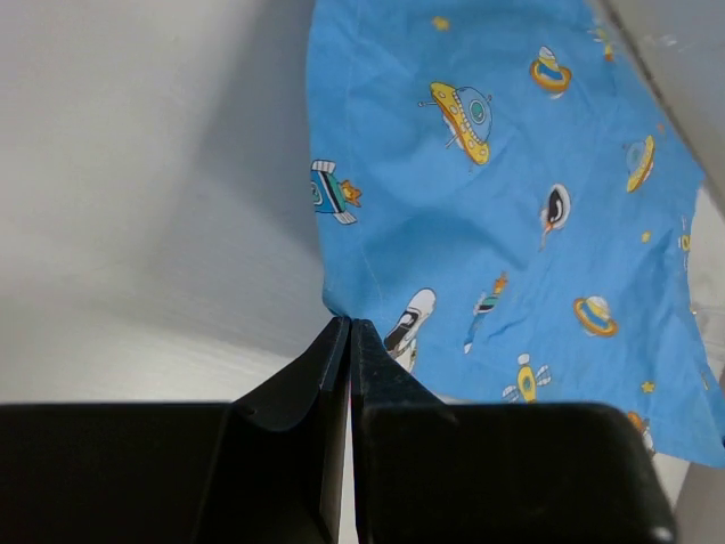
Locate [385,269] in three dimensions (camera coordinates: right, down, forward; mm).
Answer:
(12, -1, 228)

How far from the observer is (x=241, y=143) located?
0.246m

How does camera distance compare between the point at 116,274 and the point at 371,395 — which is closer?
the point at 371,395

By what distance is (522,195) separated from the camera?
0.303 metres

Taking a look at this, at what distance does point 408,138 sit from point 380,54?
0.052 m

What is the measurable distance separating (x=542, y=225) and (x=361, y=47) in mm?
174

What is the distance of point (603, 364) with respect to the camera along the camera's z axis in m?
0.375

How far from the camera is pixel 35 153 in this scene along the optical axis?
0.653 ft

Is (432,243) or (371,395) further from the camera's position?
(432,243)

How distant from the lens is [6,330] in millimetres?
203

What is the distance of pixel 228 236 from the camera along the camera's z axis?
0.250 m

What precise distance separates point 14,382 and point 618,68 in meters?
0.474

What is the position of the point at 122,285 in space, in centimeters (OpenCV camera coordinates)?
(-12.1, 0.7, 22.5)

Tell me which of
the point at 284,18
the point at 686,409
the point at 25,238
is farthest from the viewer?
the point at 686,409

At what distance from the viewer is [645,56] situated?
0.450 meters

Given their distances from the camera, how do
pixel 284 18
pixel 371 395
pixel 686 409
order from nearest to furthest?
1. pixel 371 395
2. pixel 284 18
3. pixel 686 409

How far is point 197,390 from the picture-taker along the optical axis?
254mm

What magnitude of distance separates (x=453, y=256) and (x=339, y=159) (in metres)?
0.087

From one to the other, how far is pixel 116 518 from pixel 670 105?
63.0cm

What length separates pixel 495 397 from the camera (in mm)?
302

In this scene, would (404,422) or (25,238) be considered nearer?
(404,422)

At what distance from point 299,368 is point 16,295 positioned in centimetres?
17.9

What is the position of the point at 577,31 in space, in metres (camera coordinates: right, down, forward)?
(0.170, -0.191, 0.351)
